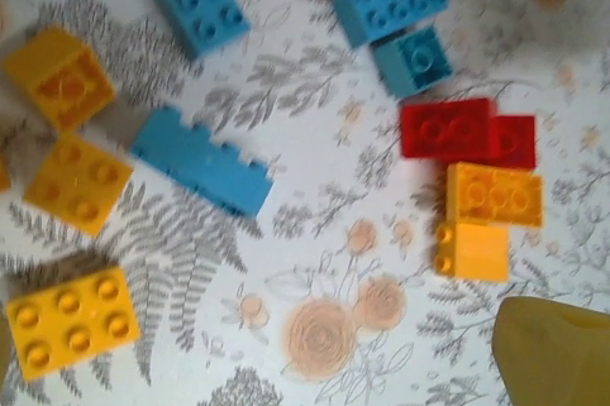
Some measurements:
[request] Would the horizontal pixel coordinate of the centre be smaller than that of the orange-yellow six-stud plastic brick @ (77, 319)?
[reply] no
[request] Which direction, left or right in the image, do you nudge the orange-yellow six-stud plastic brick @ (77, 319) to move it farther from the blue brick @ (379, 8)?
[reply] left
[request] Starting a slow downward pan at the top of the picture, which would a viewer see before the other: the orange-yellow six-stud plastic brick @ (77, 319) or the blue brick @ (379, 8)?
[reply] the blue brick
